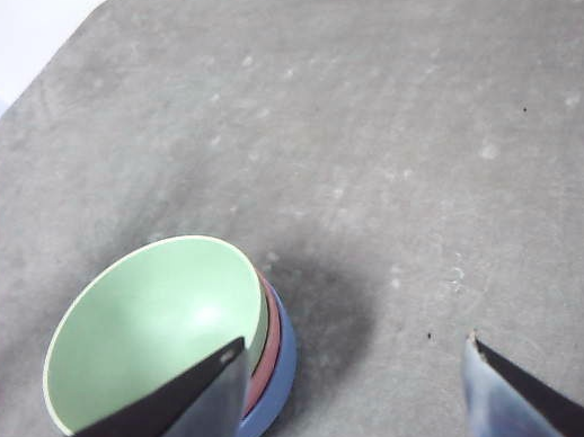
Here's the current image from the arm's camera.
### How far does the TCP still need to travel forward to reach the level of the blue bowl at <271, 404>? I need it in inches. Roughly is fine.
Around 6 inches

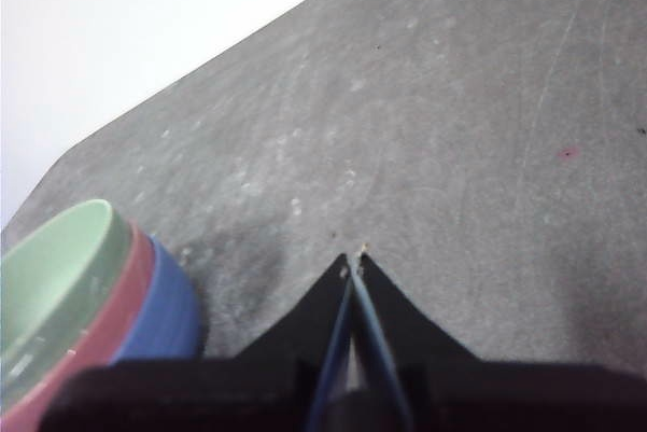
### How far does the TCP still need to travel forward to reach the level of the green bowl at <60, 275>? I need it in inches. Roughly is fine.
Around 7 inches

